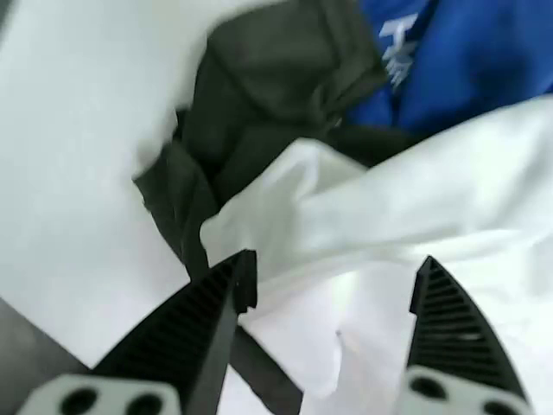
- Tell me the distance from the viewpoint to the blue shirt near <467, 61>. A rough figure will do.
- 21 centimeters
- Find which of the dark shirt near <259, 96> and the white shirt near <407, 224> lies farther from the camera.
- The dark shirt
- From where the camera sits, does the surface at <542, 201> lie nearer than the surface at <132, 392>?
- No
